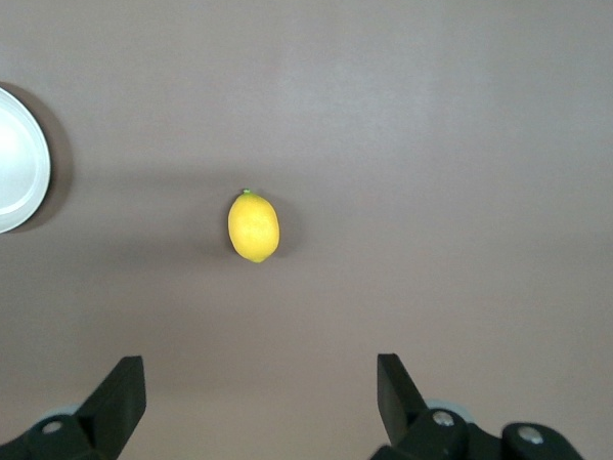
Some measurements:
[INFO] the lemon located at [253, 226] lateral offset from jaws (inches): 1.1 left
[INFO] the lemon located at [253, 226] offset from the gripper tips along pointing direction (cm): 32.1
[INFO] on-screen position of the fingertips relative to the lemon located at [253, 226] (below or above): below
